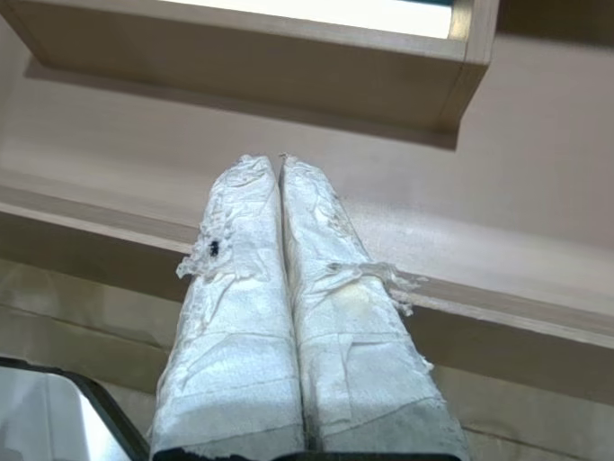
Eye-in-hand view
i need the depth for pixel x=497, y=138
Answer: Approx. 55.6 cm.
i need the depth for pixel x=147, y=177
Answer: Approx. 54.4 cm.
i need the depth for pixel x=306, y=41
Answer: Approx. 45.5 cm.
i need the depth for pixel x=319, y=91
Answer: Approx. 52.4 cm.
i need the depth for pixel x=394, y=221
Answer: Approx. 53.3 cm.
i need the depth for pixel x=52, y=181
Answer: Approx. 54.1 cm.
